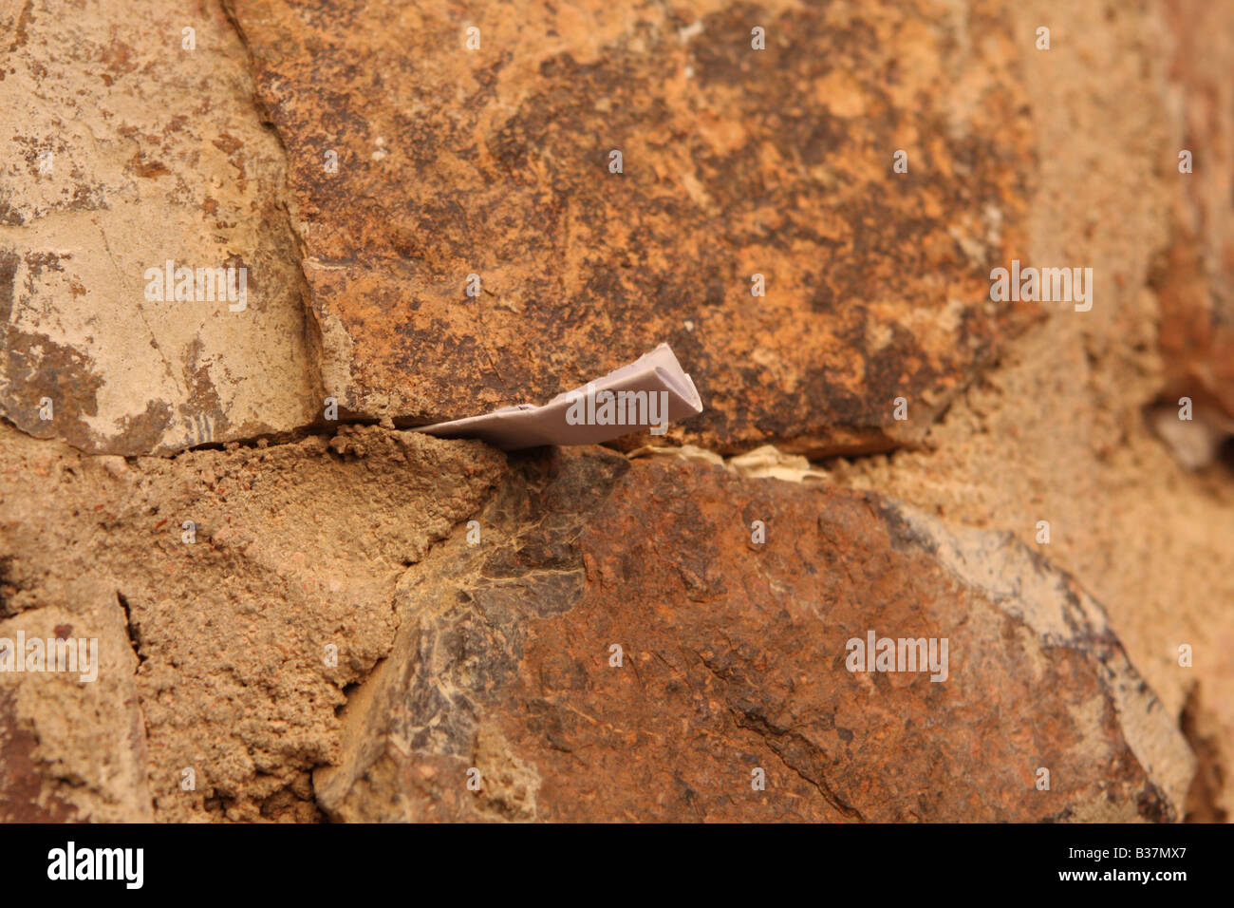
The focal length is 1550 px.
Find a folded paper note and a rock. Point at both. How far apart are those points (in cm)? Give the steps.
Folded paper note: pixel (588, 407), depth ≈ 27.2 cm
Rock: pixel (740, 666), depth ≈ 28.6 cm
Difference across the image ≈ 5.5 cm
Depth difference = 28.6 - 27.2 = 1.4 cm
Total distance = √(difference across the image² + depth difference²) = √(5.5² + 1.4²) = 5.7 cm
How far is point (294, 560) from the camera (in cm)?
28.2
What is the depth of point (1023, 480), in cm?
34.0
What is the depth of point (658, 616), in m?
0.285
